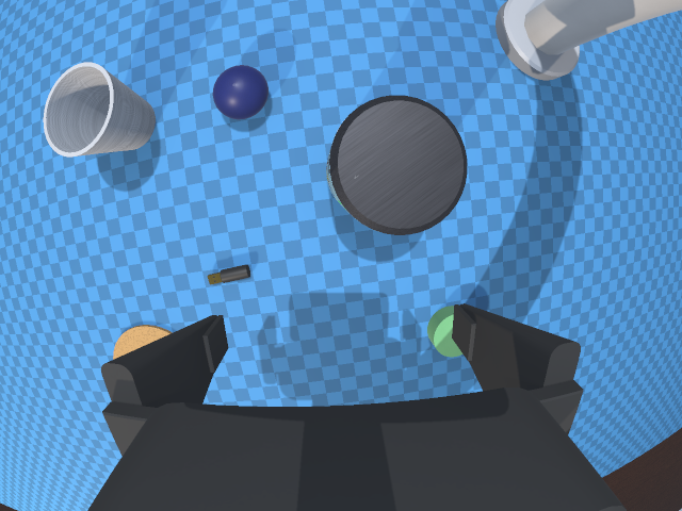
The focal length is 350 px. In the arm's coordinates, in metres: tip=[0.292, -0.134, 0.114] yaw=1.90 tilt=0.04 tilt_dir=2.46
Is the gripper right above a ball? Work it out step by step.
Ball: at (240, 92)
Spot straight below the gripper: (330, 258)
Error right in the image ≈ -0.059 m
Error up in the image ≈ 0.131 m
Image right, in the arm's axes = (cos(yaw), sin(yaw)) = (cos(1.90), sin(1.90)) = (-0.323, 0.946)
Image up, in the arm's axes = (-sin(yaw), cos(yaw)) = (-0.946, -0.323)
Move = error right · image right + error up · image up = -0.059 · (-0.323, 0.946) + 0.131 · (-0.946, -0.323) = (-0.105, -0.098) m
Target = tip + move = (0.292, -0.134) + (-0.105, -0.098) = (0.187, -0.232) m
Distance to move = √((-0.105)² + (-0.098)²) = 0.144 m
Lined up (within 0.02 m)? 0.144 ≥ 0.02, so no
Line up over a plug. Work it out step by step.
Plug: at (230, 275)
Spot straight below the gripper: (330, 258)
Error right in the image ≈ -0.083 m
Error up in the image ≈ -0.007 m
Image right, in the arm's axes = (cos(yaw), sin(yaw)) = (cos(1.90), sin(1.90)) = (-0.323, 0.946)
Image up, in the arm's axes = (-sin(yaw), cos(yaw)) = (-0.946, -0.323)
Move = error right · image right + error up · image up = -0.083 · (-0.323, 0.946) + (-0.007) · (-0.946, -0.323) = (0.033, -0.076) m
Target = tip + move = (0.292, -0.134) + (0.033, -0.076) = (0.325, -0.210) m
Distance to move = √(0.033² + (-0.076)²) = 0.083 m
Lined up before moving (within 0.02 m)? 0.083 ≥ 0.02, so no
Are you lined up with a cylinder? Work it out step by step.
Cylinder: at (442, 332)
Spot straight below the gripper: (330, 258)
Error right in the image ≈ 0.092 m
Error up in the image ≈ -0.066 m
Image right, in the arm's axes = (cos(yaw), sin(yaw)) = (cos(1.90), sin(1.90)) = (-0.323, 0.946)
Image up, in the arm's axes = (-sin(yaw), cos(yaw)) = (-0.946, -0.323)
Move = error right · image right + error up · image up = 0.092 · (-0.323, 0.946) + (-0.066) · (-0.946, -0.323) = (0.033, 0.108) m
Target = tip + move = (0.292, -0.134) + (0.033, 0.108) = (0.325, -0.026) m
Distance to move = √(0.033² + 0.108²) = 0.113 m
Lined up (within 0.02 m)? 0.113 ≥ 0.02, so no
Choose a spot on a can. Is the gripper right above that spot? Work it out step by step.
Can: at (398, 165)
Spot straight below the gripper: (330, 258)
Error right in the image ≈ 0.033 m
Error up in the image ≈ 0.069 m
Image right, in the arm's axes = (cos(yaw), sin(yaw)) = (cos(1.90), sin(1.90)) = (-0.323, 0.946)
Image up, in the arm's axes = (-sin(yaw), cos(yaw)) = (-0.946, -0.323)
Move = error right · image right + error up · image up = 0.033 · (-0.323, 0.946) + 0.069 · (-0.946, -0.323) = (-0.076, 0.009) m
Target = tip + move = (0.292, -0.134) + (-0.076, 0.009) = (0.216, -0.125) m
Distance to move = √((-0.076)² + 0.009²) = 0.077 m
Lined up (within 0.02 m)? 0.077 ≥ 0.02, so no
